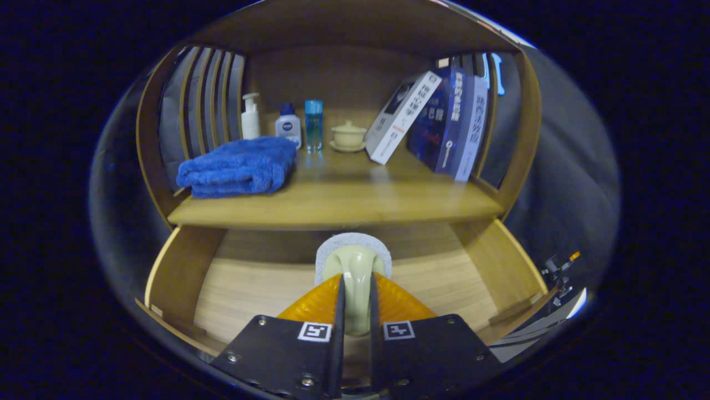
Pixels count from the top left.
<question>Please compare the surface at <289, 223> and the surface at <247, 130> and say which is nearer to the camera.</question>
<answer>surface at <289, 223></answer>
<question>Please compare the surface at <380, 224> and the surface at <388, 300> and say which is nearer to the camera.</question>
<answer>surface at <388, 300></answer>
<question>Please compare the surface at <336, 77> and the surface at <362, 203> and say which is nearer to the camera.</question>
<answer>surface at <362, 203></answer>
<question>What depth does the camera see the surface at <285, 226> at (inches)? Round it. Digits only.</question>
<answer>7</answer>
